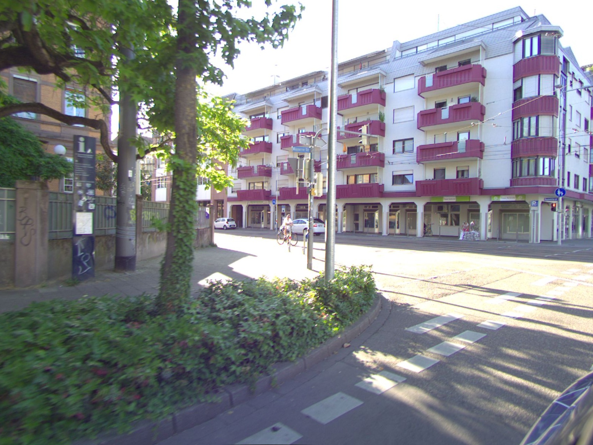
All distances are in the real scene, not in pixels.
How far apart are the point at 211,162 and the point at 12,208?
6.12m

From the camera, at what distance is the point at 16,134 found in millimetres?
17758

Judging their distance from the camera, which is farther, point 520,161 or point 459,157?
point 459,157

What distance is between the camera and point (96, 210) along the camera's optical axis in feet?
27.7

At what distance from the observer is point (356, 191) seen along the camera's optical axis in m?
35.4

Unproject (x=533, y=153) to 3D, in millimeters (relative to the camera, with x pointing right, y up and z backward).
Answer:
(16629, 4693, -27125)

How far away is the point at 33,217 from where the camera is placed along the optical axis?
635cm

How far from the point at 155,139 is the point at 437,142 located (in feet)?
79.7

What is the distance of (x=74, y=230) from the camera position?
6.84 meters

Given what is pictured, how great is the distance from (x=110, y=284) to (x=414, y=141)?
31.5m

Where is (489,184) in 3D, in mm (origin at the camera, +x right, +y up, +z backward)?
(14841, 2835, -29551)

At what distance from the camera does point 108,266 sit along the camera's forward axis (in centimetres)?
884

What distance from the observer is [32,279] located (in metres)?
6.37

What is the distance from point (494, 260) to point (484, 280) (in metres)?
4.83

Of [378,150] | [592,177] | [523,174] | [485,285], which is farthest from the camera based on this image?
[592,177]

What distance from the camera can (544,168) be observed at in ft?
89.3

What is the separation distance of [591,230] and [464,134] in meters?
19.4

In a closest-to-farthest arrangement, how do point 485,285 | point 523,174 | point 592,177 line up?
point 485,285, point 523,174, point 592,177

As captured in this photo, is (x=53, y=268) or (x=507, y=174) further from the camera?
(x=507, y=174)

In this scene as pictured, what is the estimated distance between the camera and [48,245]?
22.3ft

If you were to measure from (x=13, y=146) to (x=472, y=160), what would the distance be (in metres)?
31.0

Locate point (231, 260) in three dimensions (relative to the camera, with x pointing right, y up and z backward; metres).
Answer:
(-2.08, -1.15, -11.55)
